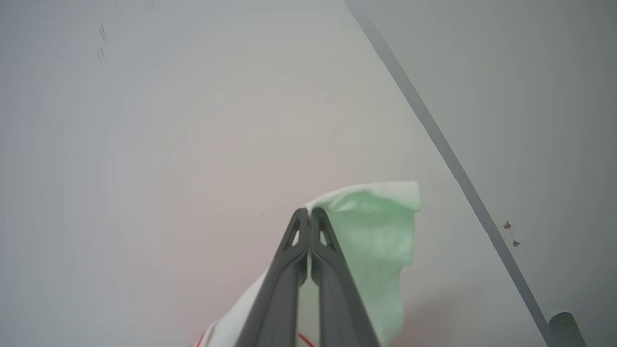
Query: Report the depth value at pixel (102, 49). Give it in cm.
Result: 34.0 cm
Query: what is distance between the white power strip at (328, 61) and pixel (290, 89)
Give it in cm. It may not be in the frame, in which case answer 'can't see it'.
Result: can't see it
